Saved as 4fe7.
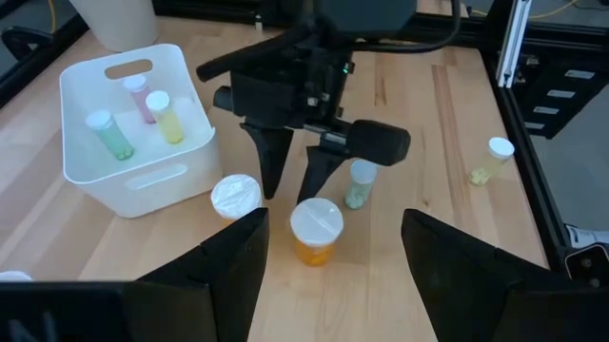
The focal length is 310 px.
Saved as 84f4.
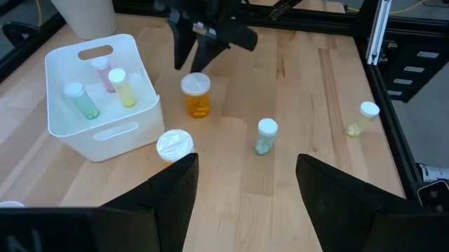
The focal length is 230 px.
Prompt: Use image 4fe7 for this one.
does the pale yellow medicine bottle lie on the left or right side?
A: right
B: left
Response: A

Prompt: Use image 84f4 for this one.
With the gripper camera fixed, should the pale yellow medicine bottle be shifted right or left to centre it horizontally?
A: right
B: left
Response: B

